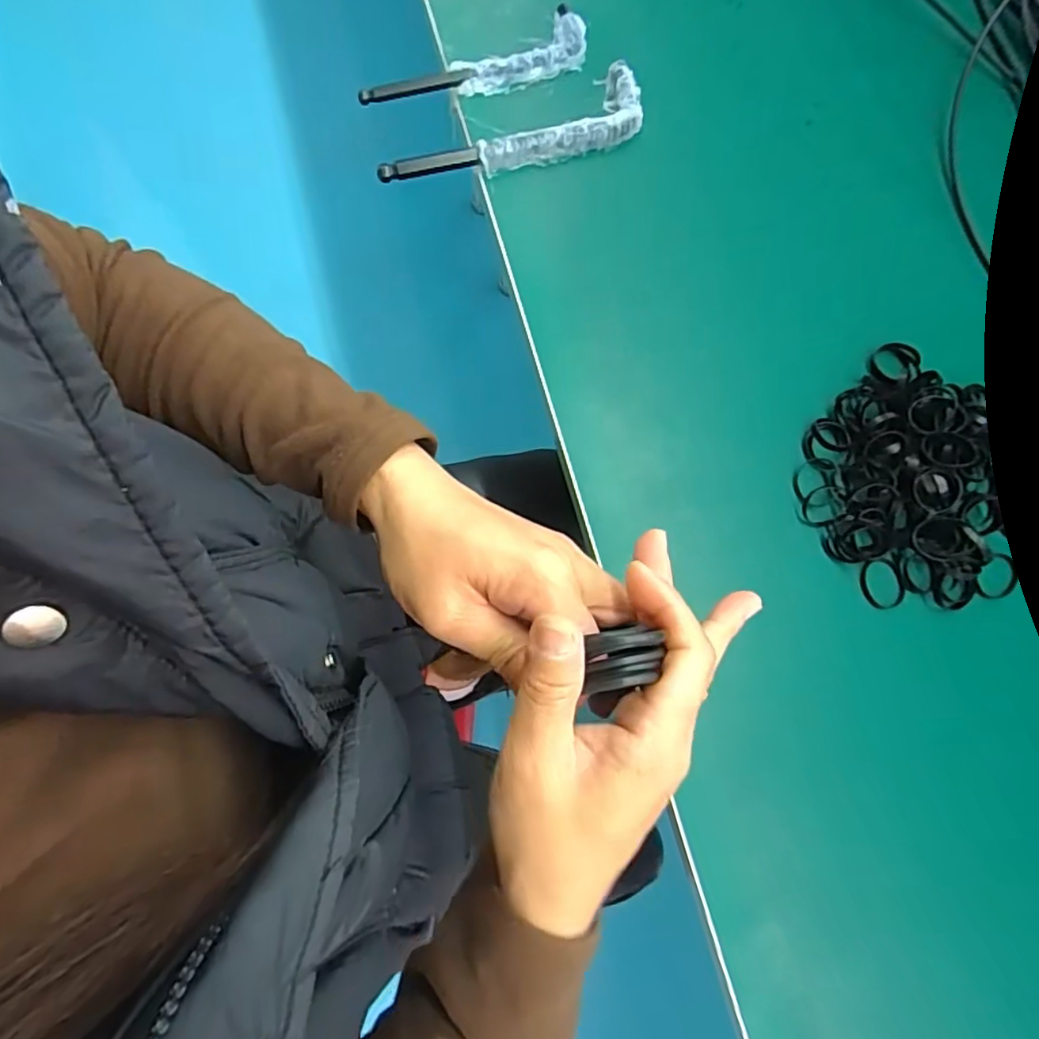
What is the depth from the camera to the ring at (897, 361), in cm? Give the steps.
Edges: (866, 364), (921, 364)
Actual size across the line of sight ≈ 3.3 cm
Size in pixels = 921 - 866 = 55 px
Focal length ≈ 620 px
Depth = focal length · actual size / size in pixels = 620 · 3.3 / 55 = 37.2 cm
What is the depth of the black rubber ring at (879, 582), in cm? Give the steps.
Edges: (882, 560), (882, 611)
Actual size across the line of sight ≈ 2.9 cm
Size in pixels = 611 - 560 = 51 px
Depth = focal length · actual size / size in pixels = 620 · 2.9 / 51 = 35.3 cm
